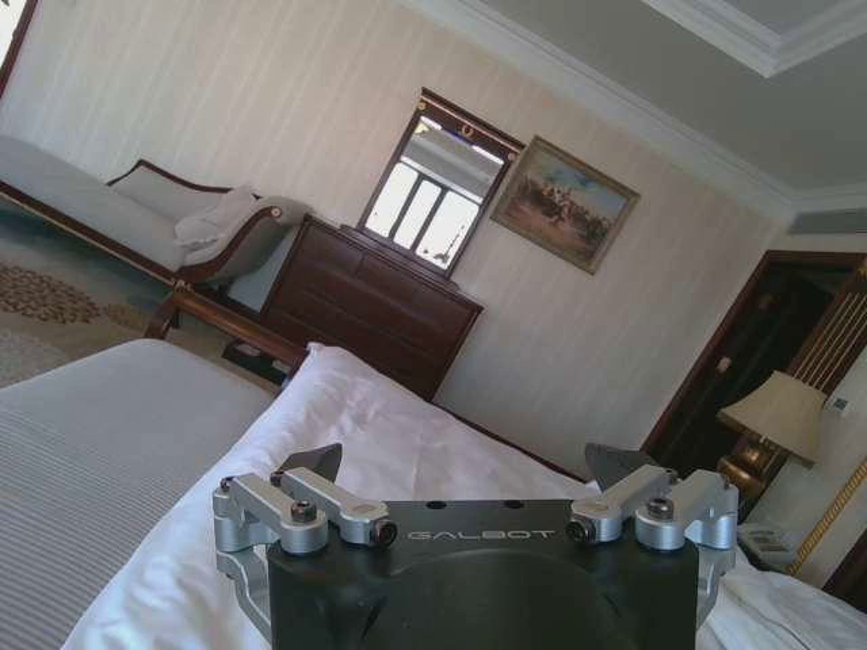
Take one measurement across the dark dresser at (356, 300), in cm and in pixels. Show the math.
True size ≈ 112.2 cm
Endpoints: (283, 266), (458, 349)
Size in the image = √((458 − 283)² + (349 − 266)²) = 194 px
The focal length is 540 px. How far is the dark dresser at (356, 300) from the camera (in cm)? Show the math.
Depth = focal length × true size / size in the image = 540 × 112.2 / 194 = 312.3 cm
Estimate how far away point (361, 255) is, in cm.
305.8
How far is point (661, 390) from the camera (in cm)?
371.2
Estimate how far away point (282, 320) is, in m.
3.110
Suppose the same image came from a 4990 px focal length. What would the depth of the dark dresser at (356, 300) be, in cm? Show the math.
Depth = focal length × true size / size in the image = 4990 × 112.2 / 194 = 2886.0 cm
